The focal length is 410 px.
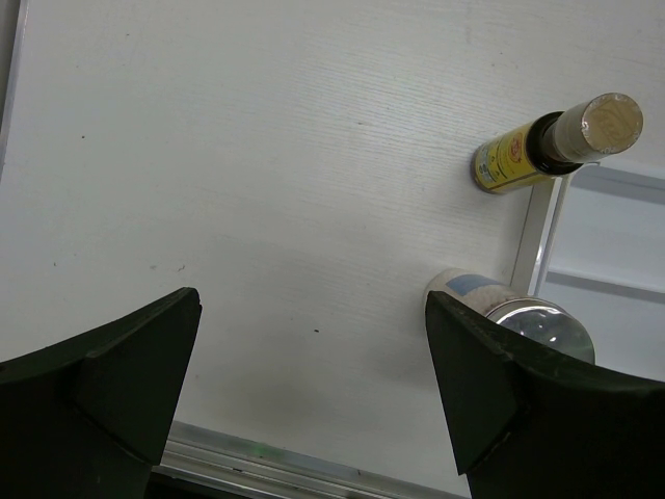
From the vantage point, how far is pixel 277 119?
34.2 centimetres

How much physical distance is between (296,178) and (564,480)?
304mm

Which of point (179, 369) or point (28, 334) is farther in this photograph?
point (28, 334)

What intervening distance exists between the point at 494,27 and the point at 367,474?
0.39m

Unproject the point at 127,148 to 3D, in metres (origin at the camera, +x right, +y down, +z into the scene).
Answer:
(-0.172, -0.092, 0.353)

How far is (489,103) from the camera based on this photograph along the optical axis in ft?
1.08

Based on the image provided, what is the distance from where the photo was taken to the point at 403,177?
0.34 meters

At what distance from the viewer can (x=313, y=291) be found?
352 mm

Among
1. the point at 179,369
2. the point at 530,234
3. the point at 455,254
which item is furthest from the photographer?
the point at 455,254

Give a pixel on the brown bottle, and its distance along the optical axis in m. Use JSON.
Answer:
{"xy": [551, 146], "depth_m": 0.214}

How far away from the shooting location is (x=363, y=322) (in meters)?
0.35

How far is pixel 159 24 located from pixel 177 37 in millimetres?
19

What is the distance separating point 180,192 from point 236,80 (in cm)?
10.7

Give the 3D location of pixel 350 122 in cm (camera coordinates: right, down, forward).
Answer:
(2.2, -10.9, 33.8)

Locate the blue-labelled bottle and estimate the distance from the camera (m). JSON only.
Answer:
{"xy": [509, 317], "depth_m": 0.196}

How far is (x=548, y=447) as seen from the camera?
2.59 inches

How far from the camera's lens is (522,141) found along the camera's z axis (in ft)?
0.79

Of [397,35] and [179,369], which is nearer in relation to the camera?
[179,369]

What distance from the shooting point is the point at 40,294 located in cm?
37.0
